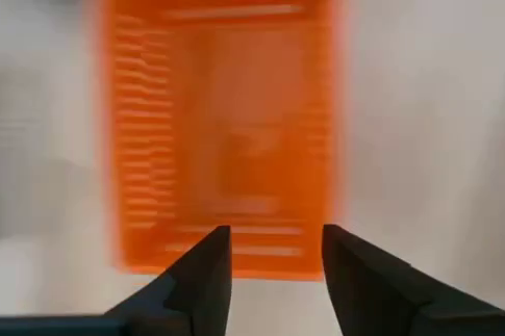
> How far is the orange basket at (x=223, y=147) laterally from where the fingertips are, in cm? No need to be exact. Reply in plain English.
My estimate is 3 cm left.
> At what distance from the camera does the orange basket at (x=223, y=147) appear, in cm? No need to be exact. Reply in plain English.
That's 21 cm.
